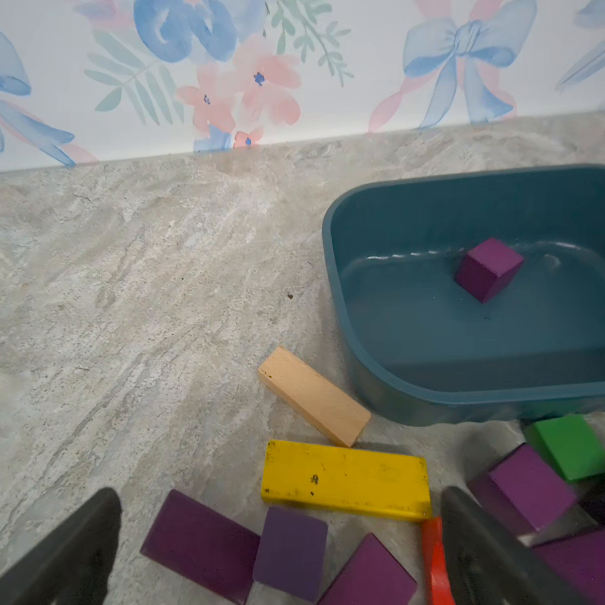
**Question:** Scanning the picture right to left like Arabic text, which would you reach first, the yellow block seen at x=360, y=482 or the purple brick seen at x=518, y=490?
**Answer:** the purple brick

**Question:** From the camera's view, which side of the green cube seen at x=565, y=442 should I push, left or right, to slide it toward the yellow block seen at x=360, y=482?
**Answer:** right

